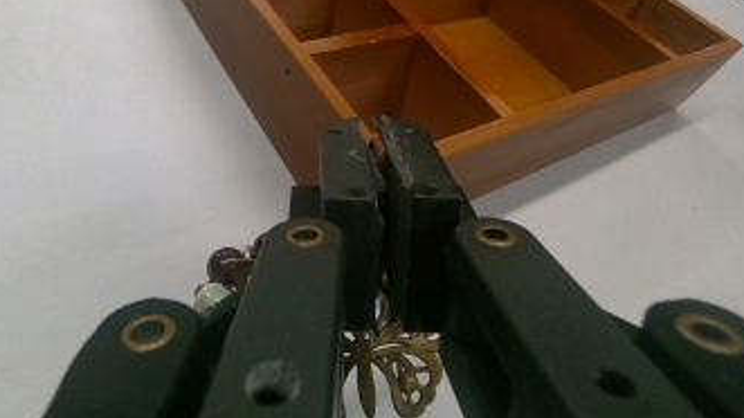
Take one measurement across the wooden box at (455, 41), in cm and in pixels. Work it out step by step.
True size ≈ 28.8 cm
Edge pixels: (207, 38), (738, 46)
Size in pixels = √((738 − 207)² + (46 − 38)²) = 531 px
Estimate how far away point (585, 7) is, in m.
0.271
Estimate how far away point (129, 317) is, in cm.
6.1
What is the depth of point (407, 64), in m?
0.217
